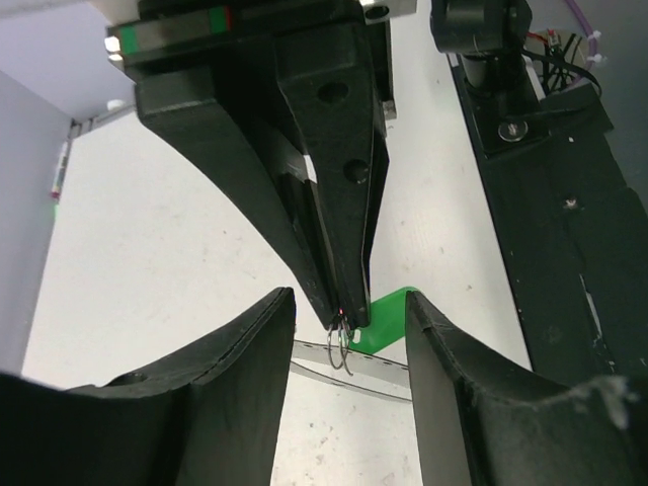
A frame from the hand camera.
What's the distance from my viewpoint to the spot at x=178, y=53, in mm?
About 107 mm.
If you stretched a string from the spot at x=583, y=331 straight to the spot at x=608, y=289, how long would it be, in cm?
About 4.4 cm.
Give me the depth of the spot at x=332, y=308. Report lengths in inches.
About 7.0 in.
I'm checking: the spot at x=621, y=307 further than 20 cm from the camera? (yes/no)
Yes.
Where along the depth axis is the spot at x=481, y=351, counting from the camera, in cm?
About 8.9 cm.
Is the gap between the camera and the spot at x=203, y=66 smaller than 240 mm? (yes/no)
Yes.
